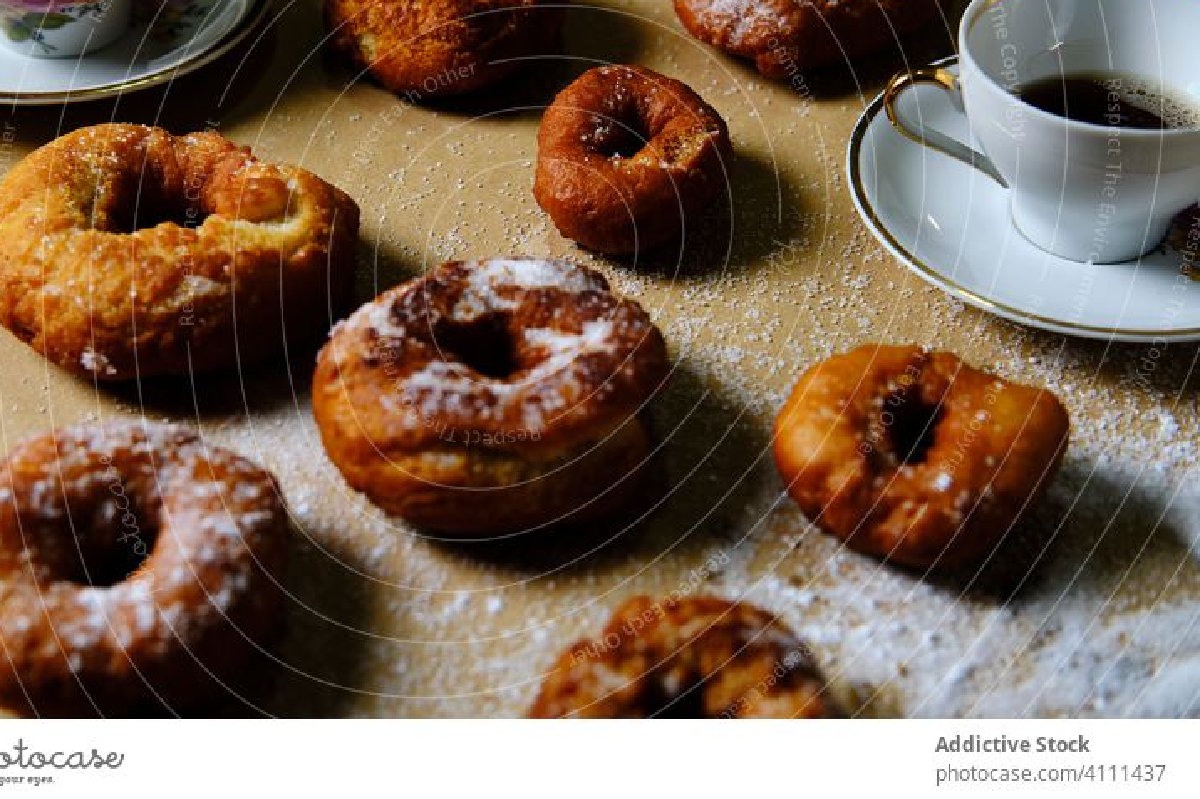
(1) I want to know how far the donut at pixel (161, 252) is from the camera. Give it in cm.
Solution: 49.7 cm
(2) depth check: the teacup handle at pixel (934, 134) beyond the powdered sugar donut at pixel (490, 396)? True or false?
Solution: true
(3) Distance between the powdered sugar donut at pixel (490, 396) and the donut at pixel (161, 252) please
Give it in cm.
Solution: 9.3 cm
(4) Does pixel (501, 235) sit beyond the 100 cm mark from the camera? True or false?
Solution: false
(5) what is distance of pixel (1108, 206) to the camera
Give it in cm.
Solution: 50.6 cm
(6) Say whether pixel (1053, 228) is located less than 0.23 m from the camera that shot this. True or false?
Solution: false
